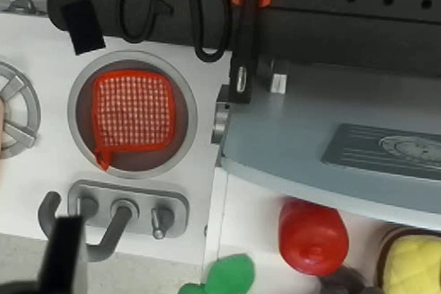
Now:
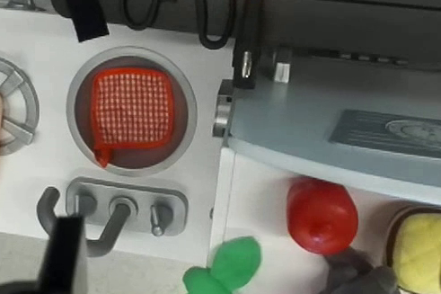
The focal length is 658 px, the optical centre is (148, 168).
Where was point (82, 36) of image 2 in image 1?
[78, 49]
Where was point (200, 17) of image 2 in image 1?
[196, 30]
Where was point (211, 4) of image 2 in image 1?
[207, 17]
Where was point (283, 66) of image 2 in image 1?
[279, 77]
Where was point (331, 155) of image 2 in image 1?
[323, 177]
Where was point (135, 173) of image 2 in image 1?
[136, 176]
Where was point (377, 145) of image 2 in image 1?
[369, 164]
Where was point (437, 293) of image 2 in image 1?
out of view
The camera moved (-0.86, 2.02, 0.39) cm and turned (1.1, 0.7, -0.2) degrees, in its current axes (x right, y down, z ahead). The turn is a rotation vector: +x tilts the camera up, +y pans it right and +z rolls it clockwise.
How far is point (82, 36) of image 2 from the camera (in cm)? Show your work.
Match in image 1: (78, 49)
Lens distortion: small
Corrected for the turn = (78, 49) rotated by (-1.1, -0.7, 0.2) degrees = (70, 62)
Disparity in y = 62 - 36 = 26 px
Pixels from centre = 62 - 168 = -106 px
Depth = (focal length × move down - pixels from centre × move ahead) / disparity = (658 × 2.02 - (-106) × 0.39) / 26 = (1329.16 - (-41.34)) / 26 = 1370.5 / 26 = 52.7 cm
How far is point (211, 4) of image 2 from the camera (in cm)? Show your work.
Match in image 1: (207, 17)
Lens distortion: small
Corrected for the turn = (207, 17) rotated by (-1.1, -0.7, 0.2) degrees = (199, 31)
Disparity in y = 31 - 4 = 27 px
Pixels from centre = 31 - 168 = -137 px
Depth = (focal length × move down - pixels from centre × move ahead) / disparity = (658 × 2.02 - (-137) × 0.39) / 27 = (1329.16 - (-53.43)) / 27 = 1382.59 / 27 = 51.2 cm
